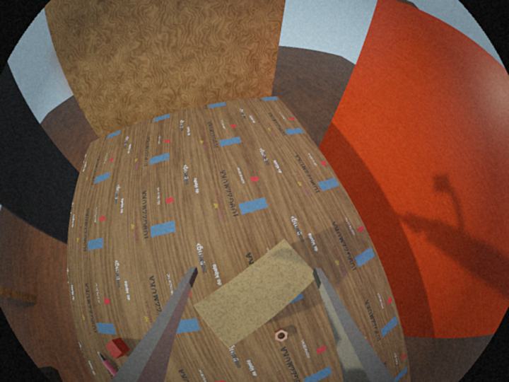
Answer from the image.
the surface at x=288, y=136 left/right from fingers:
0.073 m right
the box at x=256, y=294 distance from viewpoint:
0.153 m
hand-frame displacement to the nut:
0.036 m right / 0.140 m down / 0.007 m forward
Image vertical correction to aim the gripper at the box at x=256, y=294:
down
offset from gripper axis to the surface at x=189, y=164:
0.127 m left / 0.059 m up
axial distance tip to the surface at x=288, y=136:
0.287 m
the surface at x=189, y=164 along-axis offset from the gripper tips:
0.208 m
